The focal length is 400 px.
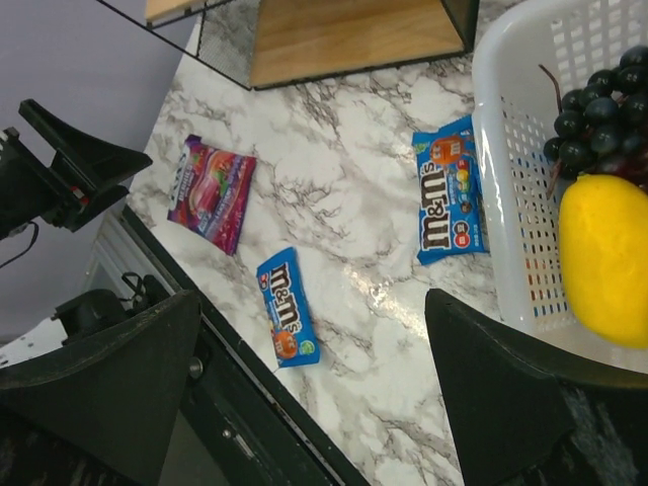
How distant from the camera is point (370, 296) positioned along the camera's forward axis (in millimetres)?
421

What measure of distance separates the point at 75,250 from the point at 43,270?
6.4cm

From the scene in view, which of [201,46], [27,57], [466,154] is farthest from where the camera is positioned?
[27,57]

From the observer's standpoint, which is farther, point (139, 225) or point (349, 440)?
point (139, 225)

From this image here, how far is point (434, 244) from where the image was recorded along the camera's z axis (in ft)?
1.199

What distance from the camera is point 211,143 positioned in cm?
59.2

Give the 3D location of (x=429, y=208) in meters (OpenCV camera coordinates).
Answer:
(0.097, -0.035, 0.374)

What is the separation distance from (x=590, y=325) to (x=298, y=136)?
366 mm

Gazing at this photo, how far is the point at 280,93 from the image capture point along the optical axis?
1.695 feet

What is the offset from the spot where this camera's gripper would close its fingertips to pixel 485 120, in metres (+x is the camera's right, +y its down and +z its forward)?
(0.111, -0.102, 0.113)

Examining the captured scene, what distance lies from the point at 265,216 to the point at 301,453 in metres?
0.288

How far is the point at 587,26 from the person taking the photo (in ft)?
0.855

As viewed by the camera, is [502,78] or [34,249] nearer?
[502,78]

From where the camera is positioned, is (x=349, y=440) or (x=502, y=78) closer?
(x=502, y=78)

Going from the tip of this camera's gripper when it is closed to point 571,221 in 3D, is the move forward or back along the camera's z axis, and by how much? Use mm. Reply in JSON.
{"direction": "forward", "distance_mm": 116}

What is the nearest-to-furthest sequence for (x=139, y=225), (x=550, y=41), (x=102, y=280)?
(x=550, y=41), (x=139, y=225), (x=102, y=280)

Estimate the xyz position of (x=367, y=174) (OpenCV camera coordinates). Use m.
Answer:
(0.044, -0.077, 0.434)

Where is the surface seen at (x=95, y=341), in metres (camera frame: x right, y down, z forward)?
(-0.055, 0.023, 0.094)

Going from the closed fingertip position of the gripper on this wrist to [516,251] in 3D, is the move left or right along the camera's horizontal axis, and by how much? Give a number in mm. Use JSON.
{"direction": "right", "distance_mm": 127}

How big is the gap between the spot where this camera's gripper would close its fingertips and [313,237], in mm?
322

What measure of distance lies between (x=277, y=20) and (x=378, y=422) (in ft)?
1.623

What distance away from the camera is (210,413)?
543 mm

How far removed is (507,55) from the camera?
26.8 centimetres

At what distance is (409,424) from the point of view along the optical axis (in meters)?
0.386

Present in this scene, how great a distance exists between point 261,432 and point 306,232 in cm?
25.5

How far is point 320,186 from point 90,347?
39.3cm

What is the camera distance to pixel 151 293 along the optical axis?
0.639 m
